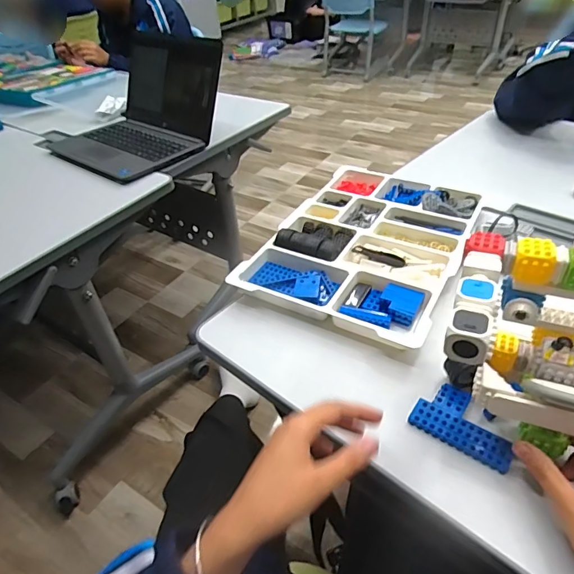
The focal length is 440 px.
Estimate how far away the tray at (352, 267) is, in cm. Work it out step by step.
Edge pixels: (232, 270), (425, 339)
Real size ≈ 31.0 cm
Apparent size = √((425 − 232)² + (339 − 270)²) = 205 px
Depth = focal length × real size ÷ apparent size = 440 × 31.0 ÷ 205 = 66.5 cm
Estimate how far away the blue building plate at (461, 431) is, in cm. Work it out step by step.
Edge pixels: (415, 403), (514, 456)
Real size ≈ 11.2 cm
Apparent size = √((514 − 415)² + (456 − 403)²) = 112 px
Depth = focal length × real size ÷ apparent size = 440 × 11.2 ÷ 112 = 44.0 cm
